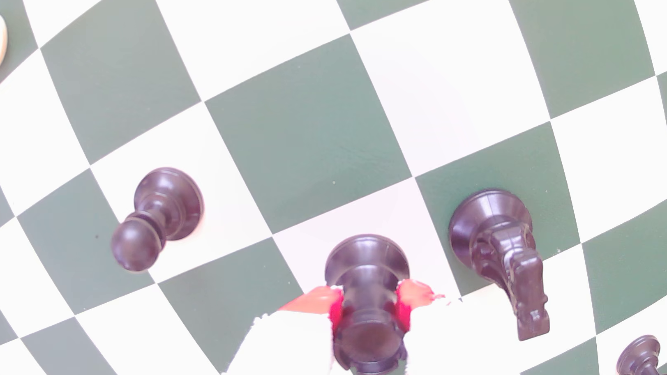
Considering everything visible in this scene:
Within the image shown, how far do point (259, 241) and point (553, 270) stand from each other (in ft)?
0.260

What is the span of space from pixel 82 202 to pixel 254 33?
66mm

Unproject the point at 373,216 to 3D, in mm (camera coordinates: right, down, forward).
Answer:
(10, 7, 122)

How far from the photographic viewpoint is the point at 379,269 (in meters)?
0.113

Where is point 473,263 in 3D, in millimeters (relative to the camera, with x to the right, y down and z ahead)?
(33, 18, 115)

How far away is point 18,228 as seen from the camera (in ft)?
0.416

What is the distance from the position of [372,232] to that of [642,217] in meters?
0.079

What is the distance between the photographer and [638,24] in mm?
103

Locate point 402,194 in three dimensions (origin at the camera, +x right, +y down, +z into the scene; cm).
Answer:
(1.6, 0.2, 12.0)

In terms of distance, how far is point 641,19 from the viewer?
10.2cm

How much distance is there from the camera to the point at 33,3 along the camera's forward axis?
0.341 ft

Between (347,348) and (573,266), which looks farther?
(573,266)

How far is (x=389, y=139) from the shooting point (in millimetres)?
116

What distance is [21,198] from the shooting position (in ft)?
0.405

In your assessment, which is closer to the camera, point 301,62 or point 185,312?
point 301,62

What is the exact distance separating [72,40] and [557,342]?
6.42 inches

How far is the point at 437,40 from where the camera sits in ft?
0.354

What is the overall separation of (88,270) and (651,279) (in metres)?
0.172

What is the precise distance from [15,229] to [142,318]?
5.1 cm

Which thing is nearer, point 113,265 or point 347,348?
point 347,348

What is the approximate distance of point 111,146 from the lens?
0.118 meters
